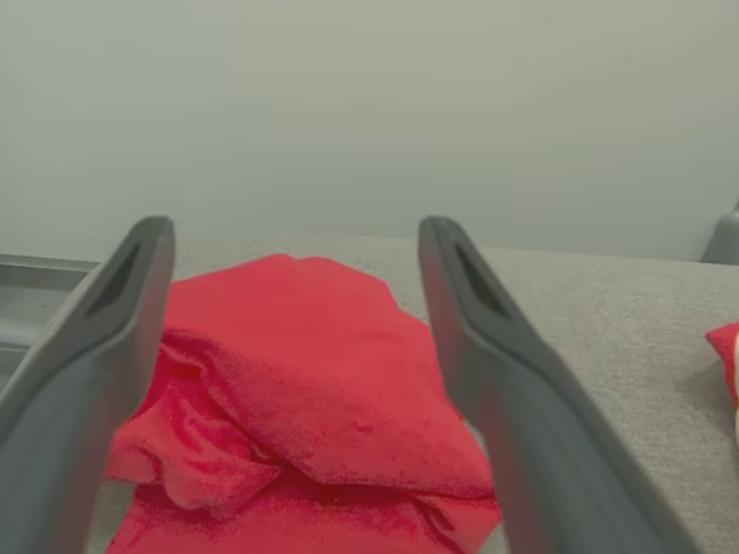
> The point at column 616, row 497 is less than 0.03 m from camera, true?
No.
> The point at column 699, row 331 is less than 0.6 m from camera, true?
Yes.
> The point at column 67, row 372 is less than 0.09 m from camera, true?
Yes.
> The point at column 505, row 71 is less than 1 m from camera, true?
Yes.
